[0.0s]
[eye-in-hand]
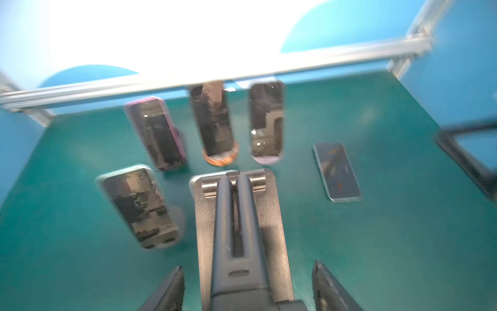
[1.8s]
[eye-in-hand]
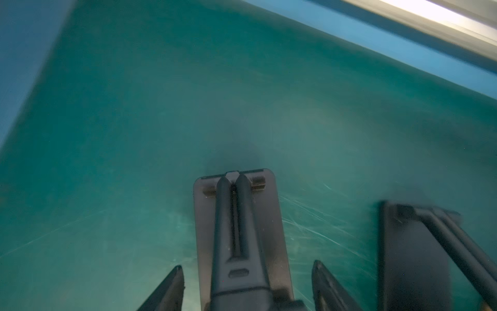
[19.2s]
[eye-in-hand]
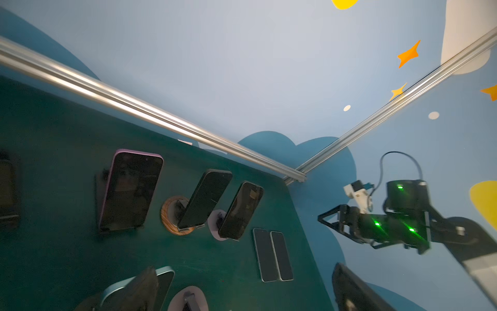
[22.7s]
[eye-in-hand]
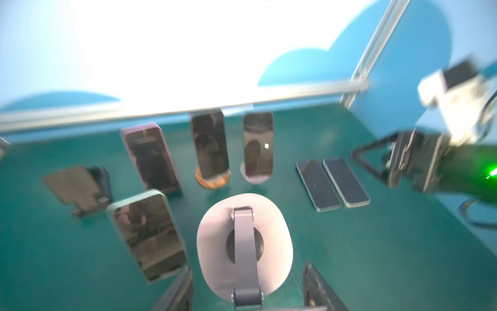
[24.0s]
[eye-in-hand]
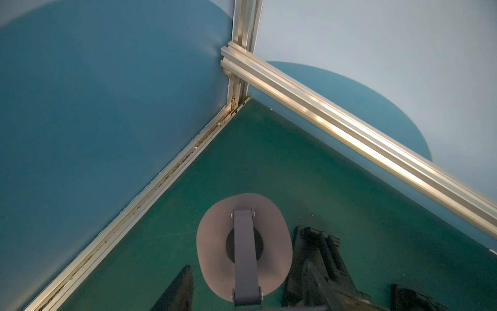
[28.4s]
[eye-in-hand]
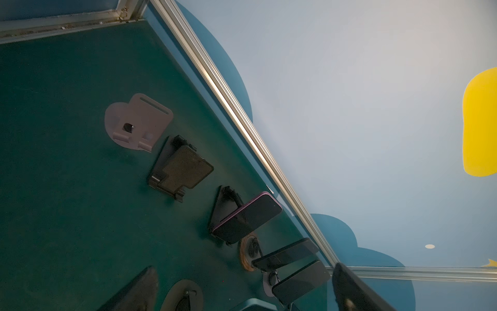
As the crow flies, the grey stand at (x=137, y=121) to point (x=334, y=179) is 53.6cm.
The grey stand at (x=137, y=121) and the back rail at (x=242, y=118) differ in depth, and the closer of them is the grey stand.
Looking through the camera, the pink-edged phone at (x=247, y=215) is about 35.5cm away.
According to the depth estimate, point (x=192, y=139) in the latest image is 41.8cm from the camera.
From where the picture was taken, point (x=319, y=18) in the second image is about 19.6cm away.
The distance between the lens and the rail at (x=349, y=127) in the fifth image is 26.6cm.
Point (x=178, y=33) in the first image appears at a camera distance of 45.0cm.
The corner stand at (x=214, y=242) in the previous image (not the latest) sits 15.2cm from the camera.
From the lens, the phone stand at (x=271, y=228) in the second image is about 14.0cm away.
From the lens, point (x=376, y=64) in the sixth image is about 34.1cm away.
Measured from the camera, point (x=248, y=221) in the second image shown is 10.7cm away.
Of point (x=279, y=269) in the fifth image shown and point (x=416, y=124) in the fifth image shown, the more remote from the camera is point (x=416, y=124) in the fifth image shown.
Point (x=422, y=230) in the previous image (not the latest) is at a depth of 31.4cm.
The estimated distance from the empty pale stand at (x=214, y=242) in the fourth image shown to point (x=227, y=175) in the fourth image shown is 31.6cm.
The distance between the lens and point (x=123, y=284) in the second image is 15.3cm.
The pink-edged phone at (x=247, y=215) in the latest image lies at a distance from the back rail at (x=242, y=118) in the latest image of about 22.9cm.
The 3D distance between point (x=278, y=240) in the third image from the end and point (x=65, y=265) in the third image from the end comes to 42.9cm.
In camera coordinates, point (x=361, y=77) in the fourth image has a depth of 66.6cm.
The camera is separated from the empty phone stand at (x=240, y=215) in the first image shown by 10.7cm.
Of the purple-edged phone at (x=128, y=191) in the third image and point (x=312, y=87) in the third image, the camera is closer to the purple-edged phone at (x=128, y=191) in the third image.
